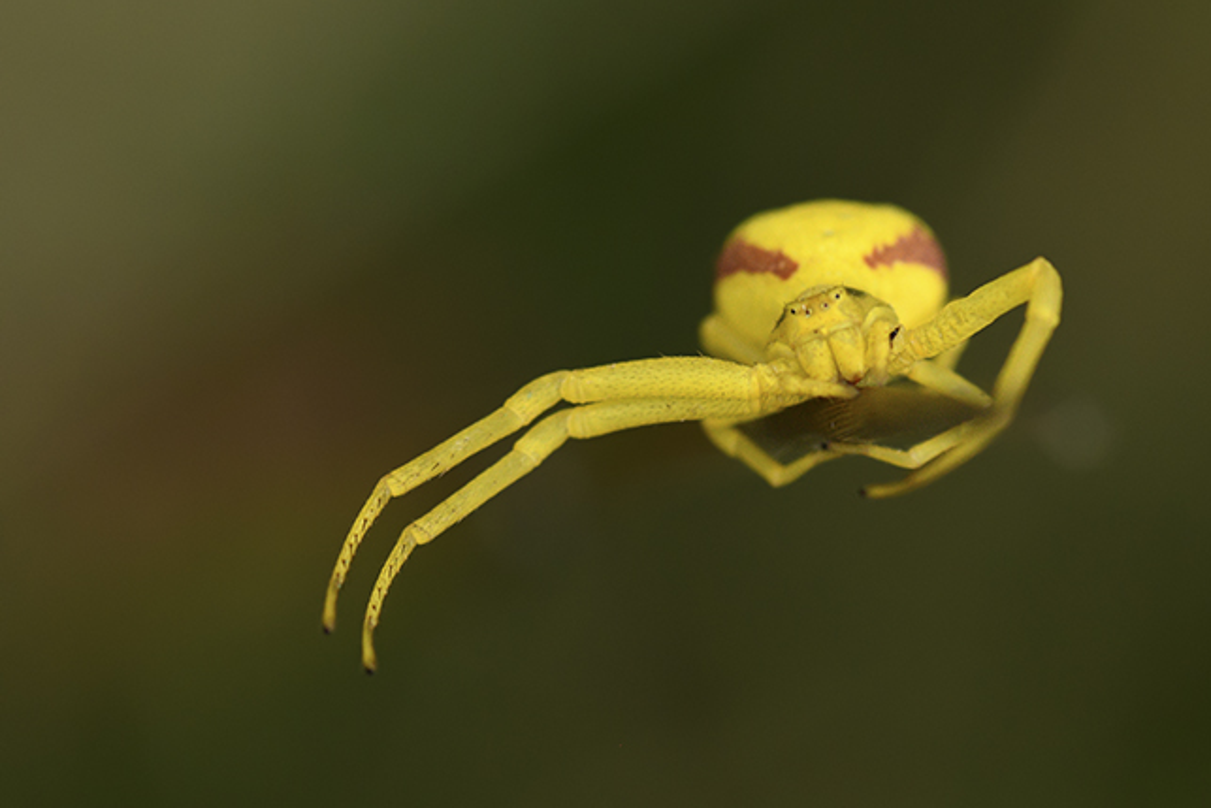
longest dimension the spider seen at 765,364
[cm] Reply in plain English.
At its longest, the spider seen at 765,364 measures roughly 2.0 centimetres.
